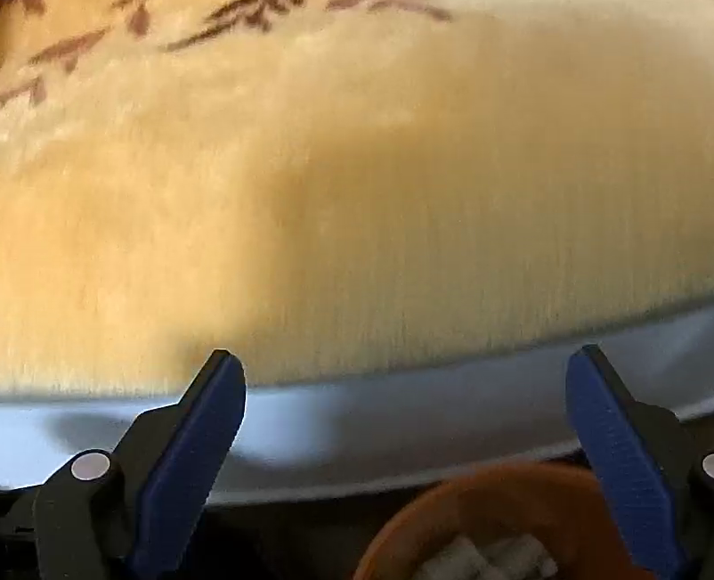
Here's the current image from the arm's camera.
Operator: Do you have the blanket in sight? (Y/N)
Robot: Y
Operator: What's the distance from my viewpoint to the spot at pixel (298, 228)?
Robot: 18.8 cm
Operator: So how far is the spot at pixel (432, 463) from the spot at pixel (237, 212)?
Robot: 37.4 cm
